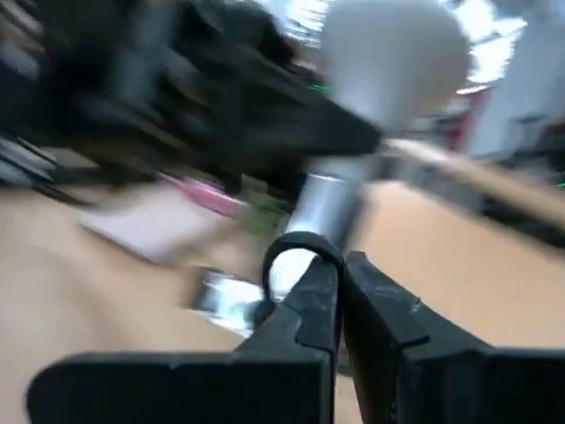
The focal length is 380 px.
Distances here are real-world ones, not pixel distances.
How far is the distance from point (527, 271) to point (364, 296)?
3.358 ft

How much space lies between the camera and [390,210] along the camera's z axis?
1050mm

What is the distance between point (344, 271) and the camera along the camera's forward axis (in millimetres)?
95

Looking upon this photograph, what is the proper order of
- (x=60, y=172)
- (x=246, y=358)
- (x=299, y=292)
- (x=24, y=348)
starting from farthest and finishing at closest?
(x=60, y=172) > (x=24, y=348) > (x=299, y=292) > (x=246, y=358)

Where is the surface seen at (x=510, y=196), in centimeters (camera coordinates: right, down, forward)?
(130.9, -9.1, 214.1)

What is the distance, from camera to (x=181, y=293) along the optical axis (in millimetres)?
438

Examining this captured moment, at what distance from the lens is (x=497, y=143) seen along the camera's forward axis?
337.9 cm

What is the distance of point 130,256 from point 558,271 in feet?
3.447

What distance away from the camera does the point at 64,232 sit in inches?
18.97

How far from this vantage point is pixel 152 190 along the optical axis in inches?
24.91

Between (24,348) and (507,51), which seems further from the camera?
(507,51)

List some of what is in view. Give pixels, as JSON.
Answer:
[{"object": "socket", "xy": [299, 254]}]

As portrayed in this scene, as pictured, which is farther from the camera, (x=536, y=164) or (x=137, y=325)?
(x=536, y=164)

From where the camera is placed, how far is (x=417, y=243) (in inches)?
33.58

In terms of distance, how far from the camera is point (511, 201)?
6.819ft

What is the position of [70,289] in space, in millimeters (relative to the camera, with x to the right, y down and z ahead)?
(-213, 77, 394)

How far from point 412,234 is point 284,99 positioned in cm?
74.3

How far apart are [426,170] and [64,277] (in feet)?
7.770
